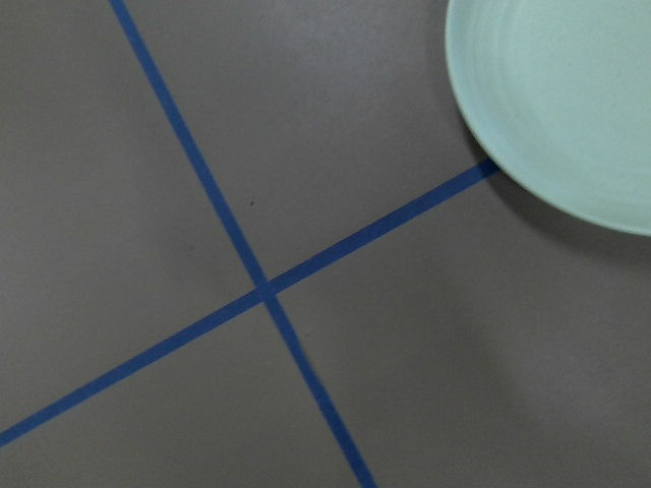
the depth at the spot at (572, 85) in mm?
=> It's about 277 mm away.
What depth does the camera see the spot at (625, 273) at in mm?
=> Looks like 272 mm.
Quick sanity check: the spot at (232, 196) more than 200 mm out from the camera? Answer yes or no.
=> yes
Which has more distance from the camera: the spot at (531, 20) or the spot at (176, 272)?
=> I'd go with the spot at (176, 272).
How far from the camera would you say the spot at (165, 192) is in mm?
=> Roughly 335 mm from the viewpoint.
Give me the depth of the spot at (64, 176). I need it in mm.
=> Estimated at 353 mm.
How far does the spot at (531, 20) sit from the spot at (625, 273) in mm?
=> approx 159 mm
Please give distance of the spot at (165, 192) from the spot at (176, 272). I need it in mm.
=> Close to 58 mm.
